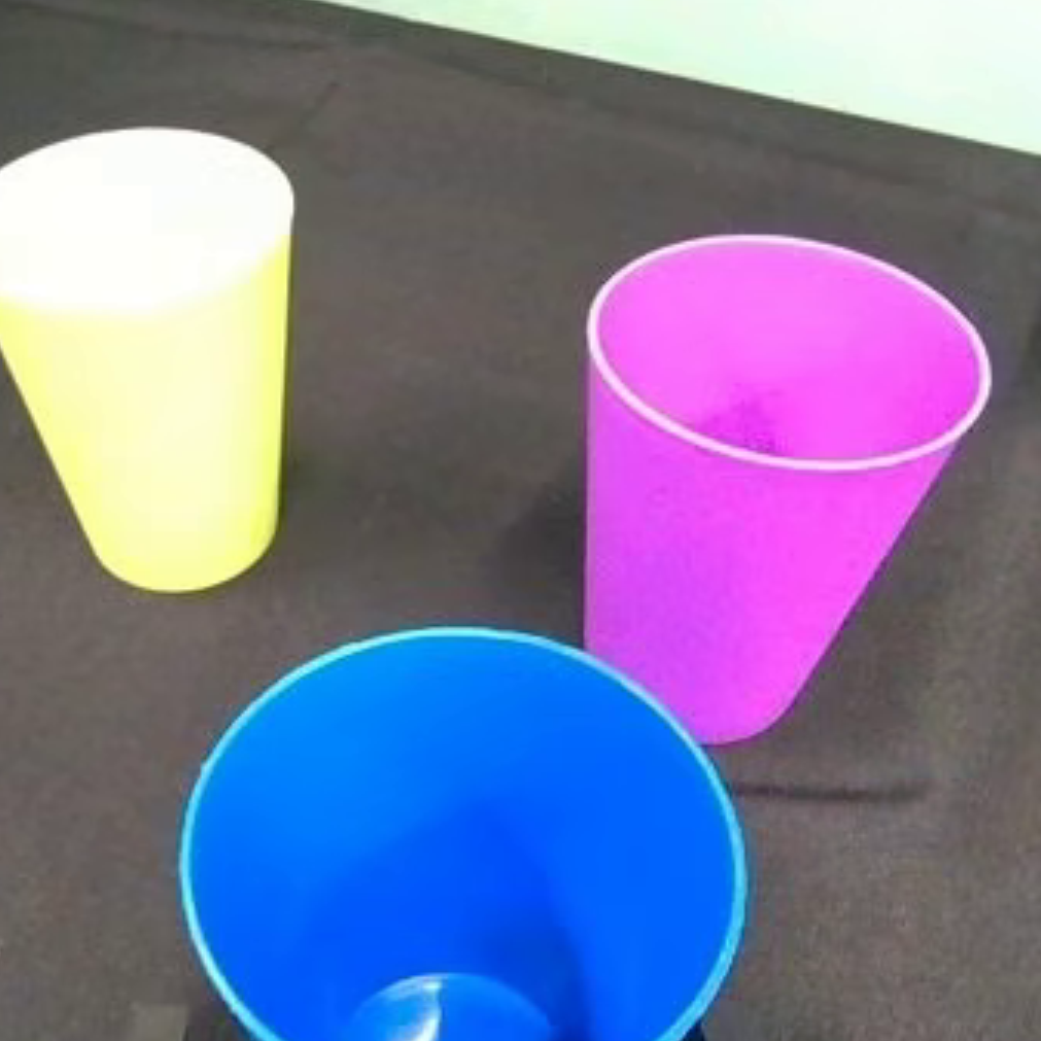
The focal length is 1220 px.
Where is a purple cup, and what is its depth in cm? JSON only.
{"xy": [767, 508], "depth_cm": 18.3}
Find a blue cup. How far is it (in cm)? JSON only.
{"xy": [458, 912], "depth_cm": 18.5}
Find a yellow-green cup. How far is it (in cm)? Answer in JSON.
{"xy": [149, 353], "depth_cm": 21.6}
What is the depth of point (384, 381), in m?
0.324
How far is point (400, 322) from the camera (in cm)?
34.1
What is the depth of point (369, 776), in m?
0.167
